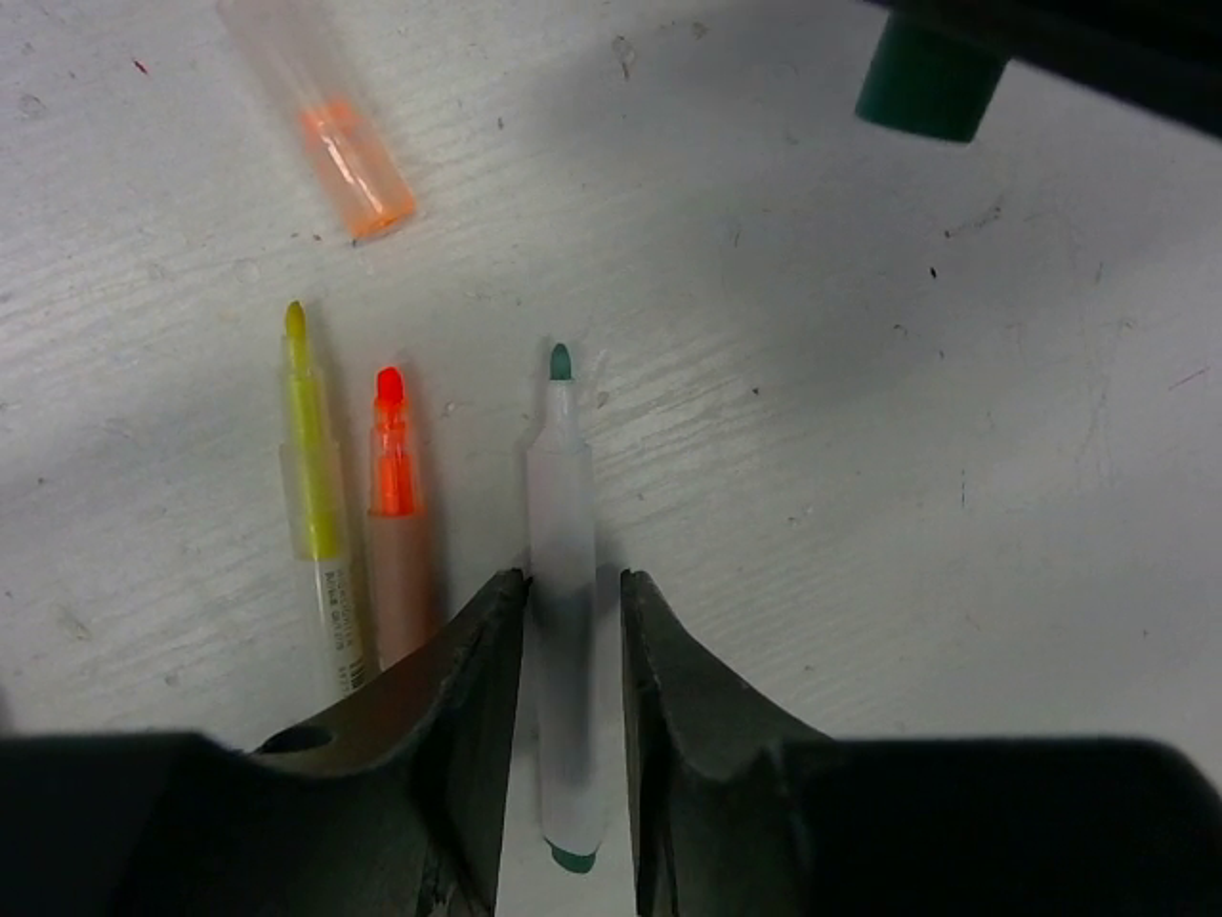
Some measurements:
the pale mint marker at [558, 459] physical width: 0.012 metres
